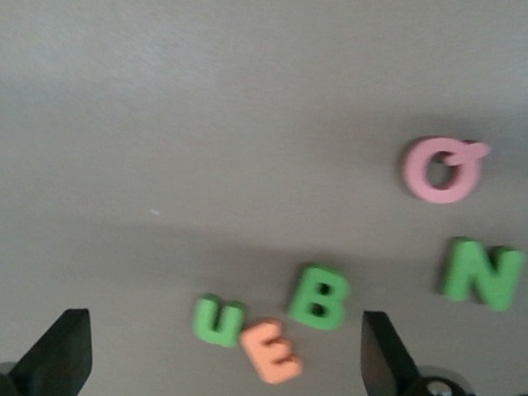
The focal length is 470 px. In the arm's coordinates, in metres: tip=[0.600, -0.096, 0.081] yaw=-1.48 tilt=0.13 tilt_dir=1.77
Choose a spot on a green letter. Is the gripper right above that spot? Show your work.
Green letter: pixel (317, 307)
Going straight down, the gripper lands at: (257, 260)
Gap right in the picture ≈ 0.031 m
Gap up in the picture ≈ -0.023 m
Picture right, in the arm's axes = (cos(yaw), sin(yaw)) = (cos(-1.48), sin(-1.48)) = (0.091, -0.996)
Picture up, in the arm's axes = (-sin(yaw), cos(yaw)) = (0.996, 0.091)
Move = gap right * picture right + gap up * picture up = 0.031 * (0.091, -0.996) + (-0.023) * (0.996, 0.091) = (-0.020, -0.033) m
New position = tip + move = (0.600, -0.096) + (-0.020, -0.033) = (0.580, -0.129) m
Length of the move = sqrt((-0.020)^2 + (-0.033)^2) = 0.039 m
Lined up (within 0.02 m)? 0.039 >= 0.02, so no
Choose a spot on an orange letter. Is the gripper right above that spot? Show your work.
Orange letter: pixel (268, 351)
Going straight down, the gripper lands at: (257, 260)
Gap right in the picture ≈ 0.006 m
Gap up in the picture ≈ -0.048 m
Picture right, in the arm's axes = (cos(yaw), sin(yaw)) = (cos(-1.48), sin(-1.48)) = (0.091, -0.996)
Picture up, in the arm's axes = (-sin(yaw), cos(yaw)) = (0.996, 0.091)
Move = gap right * picture right + gap up * picture up = 0.006 * (0.091, -0.996) + (-0.048) * (0.996, 0.091) = (-0.047, -0.010) m
New position = tip + move = (0.600, -0.096) + (-0.047, -0.010) = (0.553, -0.106) m
Length of the move = sqrt((-0.047)^2 + (-0.010)^2) = 0.048 m
Lined up (within 0.02 m)? 0.048 >= 0.02, so no
